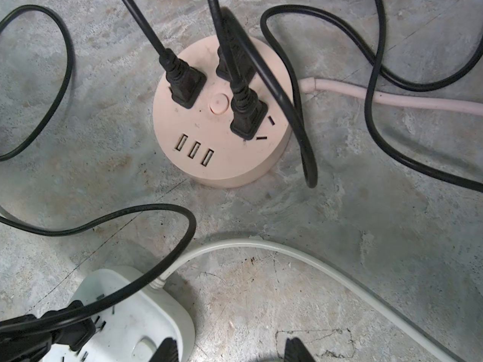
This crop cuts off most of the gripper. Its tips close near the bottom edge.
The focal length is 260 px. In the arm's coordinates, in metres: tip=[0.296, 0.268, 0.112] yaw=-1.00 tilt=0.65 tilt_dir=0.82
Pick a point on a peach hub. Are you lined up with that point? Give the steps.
Peach hub: pixel (222, 157)
Spot straight below the gripper: (252, 302)
Gap right in the image ≈ -0.018 m
Gap up in the image ≈ 0.100 m
Image right, in the arm's axes = (cos(yaw), sin(yaw)) = (cos(-1.00), sin(-1.00)) = (0.540, -0.841)
Image up, in the arm's axes = (-sin(yaw), cos(yaw)) = (0.841, 0.540)
Move = gap right × image right + gap up × image up = -0.018 × (0.540, -0.841) + 0.100 × (0.841, 0.540) = (0.074, 0.069) m
Target = tip + move = (0.296, 0.268) + (0.074, 0.069) = (0.370, 0.337) m
Length of the move = √(0.074² + 0.069²) = 0.101 m
Lined up (within 0.02 m)? 0.101 ≥ 0.02, so no
